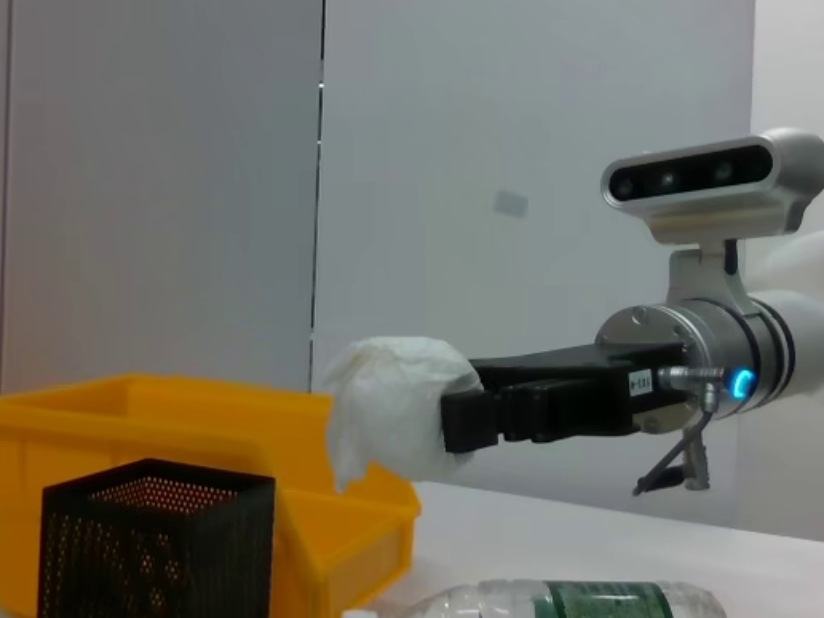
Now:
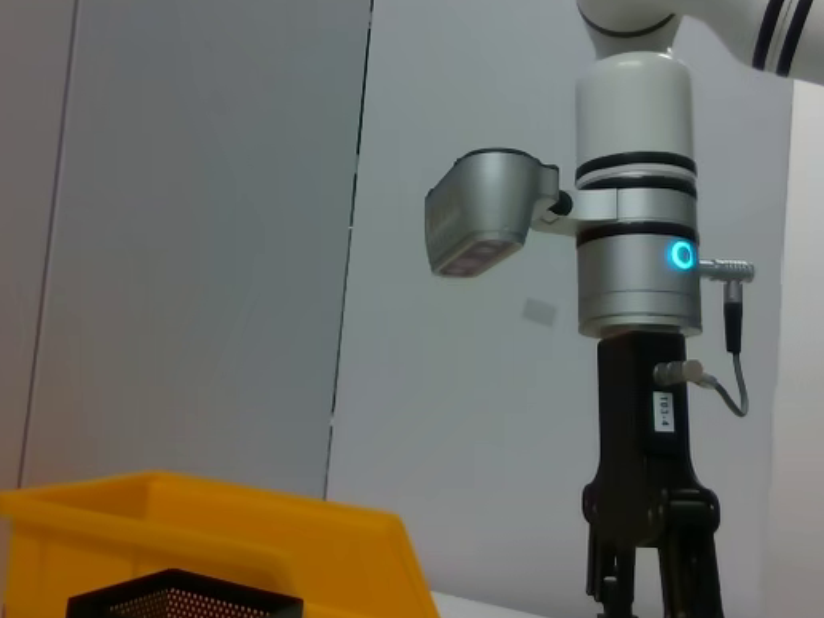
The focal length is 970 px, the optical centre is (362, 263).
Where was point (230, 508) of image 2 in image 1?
[208, 405]
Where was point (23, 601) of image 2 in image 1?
[7, 500]
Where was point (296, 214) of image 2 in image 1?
[262, 117]
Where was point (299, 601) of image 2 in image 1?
[271, 479]
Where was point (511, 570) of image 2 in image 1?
[492, 455]
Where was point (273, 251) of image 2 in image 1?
[241, 155]
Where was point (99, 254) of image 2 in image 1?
[60, 162]
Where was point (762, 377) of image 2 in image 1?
hidden
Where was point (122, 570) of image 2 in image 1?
[101, 465]
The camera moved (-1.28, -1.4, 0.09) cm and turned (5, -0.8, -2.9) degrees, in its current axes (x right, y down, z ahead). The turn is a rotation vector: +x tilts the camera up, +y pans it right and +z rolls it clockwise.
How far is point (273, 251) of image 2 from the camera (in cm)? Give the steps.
Match in image 1: (241, 155)
Lens distortion: small
Without the rotation = (241, 155) rotated by (-5, 0.8, 2.9) degrees = (259, 235)
Shift in y = 235 - 251 = -16 px
Pixels from centre = 235 - 263 = -28 px
Depth = (focal length * move down - pixels from centre * move ahead) / shift = (970 * (-1.4) - (-28) * 0.09) / (-16) = (-1358 - (-2.52)) / (-16) = -1355.48 / (-16) = 84.7 cm
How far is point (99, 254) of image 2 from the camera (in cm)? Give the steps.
Match in image 1: (60, 162)
Lens distortion: small
Without the rotation = (60, 162) rotated by (-5, 0.8, 2.9) degrees = (80, 233)
Shift in y = 233 - 254 = -21 px
Pixels from centre = 233 - 263 = -30 px
Depth = (focal length * move down - pixels from centre * move ahead) / shift = (970 * (-1.4) - (-30) * 0.09) / (-21) = (-1358 - (-2.7)) / (-21) = -1355.3 / (-21) = 64.5 cm
